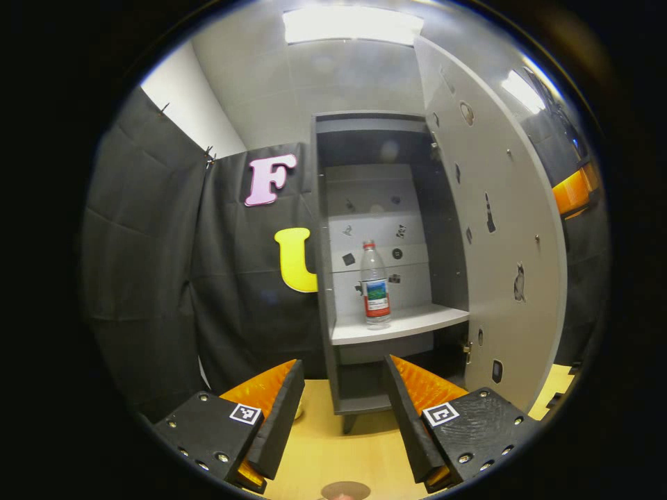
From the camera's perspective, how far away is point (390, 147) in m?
0.658

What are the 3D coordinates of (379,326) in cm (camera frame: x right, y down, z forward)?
(10.8, 20.9, 49.1)

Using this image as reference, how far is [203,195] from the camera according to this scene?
4.117 feet

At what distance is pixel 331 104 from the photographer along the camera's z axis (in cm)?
228.0

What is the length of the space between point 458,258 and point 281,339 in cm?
83.4

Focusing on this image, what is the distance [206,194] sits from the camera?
48.79 inches

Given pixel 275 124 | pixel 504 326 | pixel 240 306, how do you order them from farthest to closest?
1. pixel 275 124
2. pixel 240 306
3. pixel 504 326

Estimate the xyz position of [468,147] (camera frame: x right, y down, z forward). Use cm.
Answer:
(32.2, -28.3, 40.3)

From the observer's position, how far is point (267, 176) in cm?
121.1

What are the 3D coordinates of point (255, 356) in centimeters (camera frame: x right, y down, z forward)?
(-39.2, 59.4, 92.2)

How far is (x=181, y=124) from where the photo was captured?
1.441 m

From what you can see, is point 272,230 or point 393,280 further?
point 272,230

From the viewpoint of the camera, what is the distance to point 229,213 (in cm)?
116.1

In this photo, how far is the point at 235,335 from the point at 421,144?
124.5 cm

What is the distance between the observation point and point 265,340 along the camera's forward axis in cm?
93.1

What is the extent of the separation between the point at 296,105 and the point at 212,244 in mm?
2445

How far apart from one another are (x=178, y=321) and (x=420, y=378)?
1.240m

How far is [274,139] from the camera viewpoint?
2976 mm

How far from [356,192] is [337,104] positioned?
239.4cm

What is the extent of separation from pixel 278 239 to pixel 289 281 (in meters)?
0.239

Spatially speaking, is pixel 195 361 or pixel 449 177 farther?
pixel 195 361

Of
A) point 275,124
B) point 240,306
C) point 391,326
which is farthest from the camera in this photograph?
point 275,124
